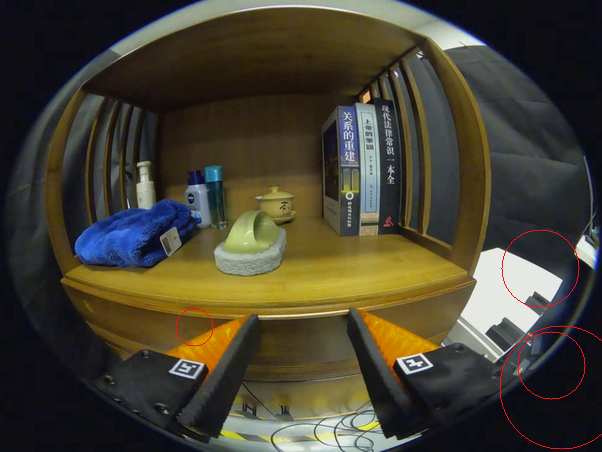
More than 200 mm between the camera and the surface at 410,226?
yes

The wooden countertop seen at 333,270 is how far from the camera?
The distance between the lens and the wooden countertop seen at 333,270 is 216 mm.

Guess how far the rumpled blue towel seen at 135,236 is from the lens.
The rumpled blue towel seen at 135,236 has a depth from the camera of 194 mm.

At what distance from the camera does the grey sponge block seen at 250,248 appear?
Relative to the camera, the grey sponge block seen at 250,248 sits at a depth of 214 mm.

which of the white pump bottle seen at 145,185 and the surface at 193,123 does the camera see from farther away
Between the white pump bottle seen at 145,185 and the surface at 193,123, the greater distance from the camera belongs to the surface at 193,123.

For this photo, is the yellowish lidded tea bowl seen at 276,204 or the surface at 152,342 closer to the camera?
Comparing how far the yellowish lidded tea bowl seen at 276,204 and the surface at 152,342 are from the camera, the nearer is the surface at 152,342.

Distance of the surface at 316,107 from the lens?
The distance from the camera to the surface at 316,107 is 447 mm.

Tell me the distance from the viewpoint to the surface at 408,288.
Seen from the camera, the surface at 408,288 lies at a depth of 166 mm.

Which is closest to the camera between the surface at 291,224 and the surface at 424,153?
Between the surface at 291,224 and the surface at 424,153, the one more in the foreground is the surface at 424,153.

